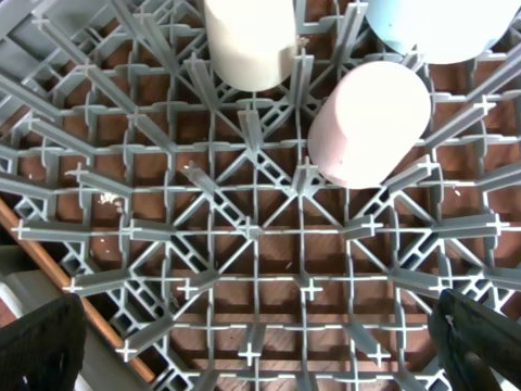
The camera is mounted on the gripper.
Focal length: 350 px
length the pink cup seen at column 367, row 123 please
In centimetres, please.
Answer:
9.2 cm.
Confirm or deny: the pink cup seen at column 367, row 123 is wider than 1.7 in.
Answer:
Yes.
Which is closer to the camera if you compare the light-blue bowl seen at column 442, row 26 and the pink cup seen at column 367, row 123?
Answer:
The pink cup.
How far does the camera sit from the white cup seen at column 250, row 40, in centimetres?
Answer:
23.9 cm.
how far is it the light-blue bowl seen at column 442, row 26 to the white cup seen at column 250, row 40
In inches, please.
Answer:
5.3 in.
